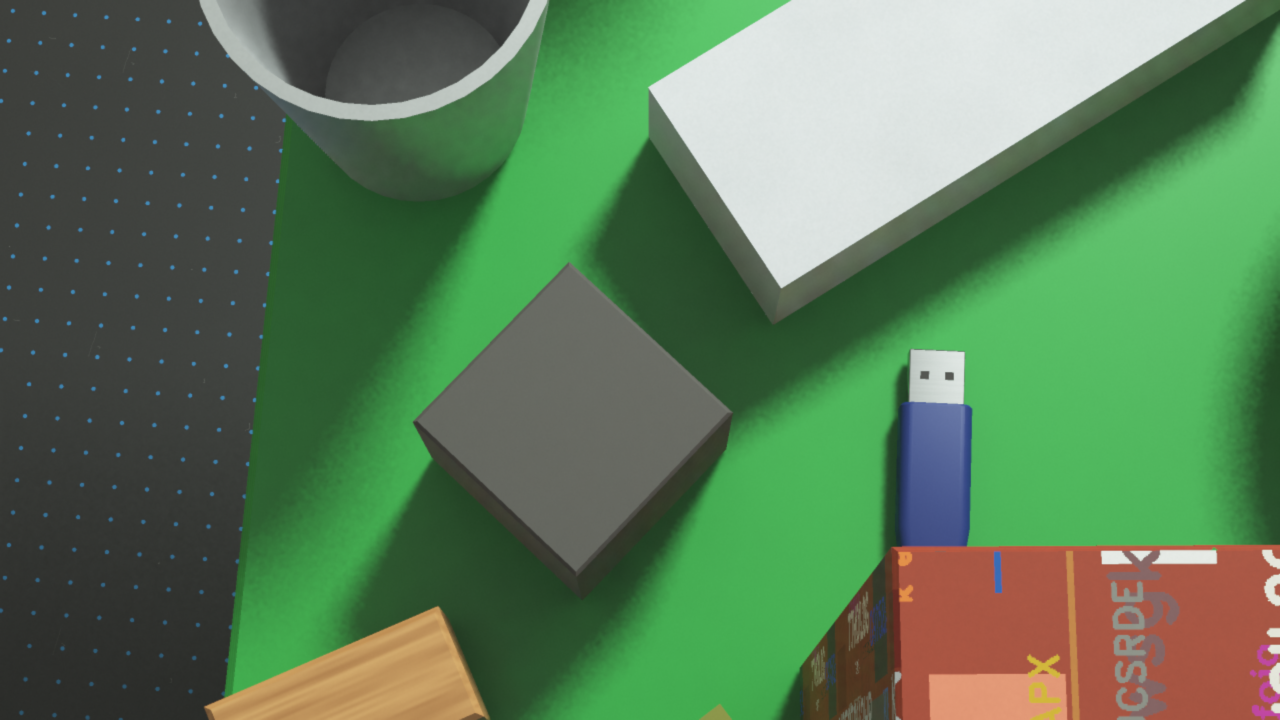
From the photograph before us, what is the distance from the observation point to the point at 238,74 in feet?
4.444

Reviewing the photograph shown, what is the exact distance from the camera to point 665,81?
1.666 feet

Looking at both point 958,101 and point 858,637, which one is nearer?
point 858,637

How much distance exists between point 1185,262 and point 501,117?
0.514ft

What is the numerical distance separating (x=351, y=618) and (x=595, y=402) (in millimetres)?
79

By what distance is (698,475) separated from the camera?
52.1cm

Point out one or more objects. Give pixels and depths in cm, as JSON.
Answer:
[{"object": "cube", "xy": [575, 430], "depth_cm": 48.3}]

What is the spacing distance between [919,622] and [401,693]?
19.4cm

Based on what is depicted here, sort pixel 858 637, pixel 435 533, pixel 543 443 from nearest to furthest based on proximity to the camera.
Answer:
1. pixel 858 637
2. pixel 543 443
3. pixel 435 533

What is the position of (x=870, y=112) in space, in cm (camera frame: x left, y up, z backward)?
(-4.8, 5.1, -50.6)

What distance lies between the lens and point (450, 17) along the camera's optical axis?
21.39 inches

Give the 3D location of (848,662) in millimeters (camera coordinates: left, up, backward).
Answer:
(-33, -48, -390)

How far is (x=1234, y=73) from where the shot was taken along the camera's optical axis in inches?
21.43

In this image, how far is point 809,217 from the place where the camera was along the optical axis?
19.76 inches

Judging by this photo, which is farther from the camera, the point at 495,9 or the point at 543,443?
the point at 495,9

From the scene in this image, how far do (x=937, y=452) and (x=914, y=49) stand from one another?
3.35 inches

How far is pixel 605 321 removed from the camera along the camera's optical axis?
0.487 metres

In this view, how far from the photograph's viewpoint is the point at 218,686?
4.220 ft
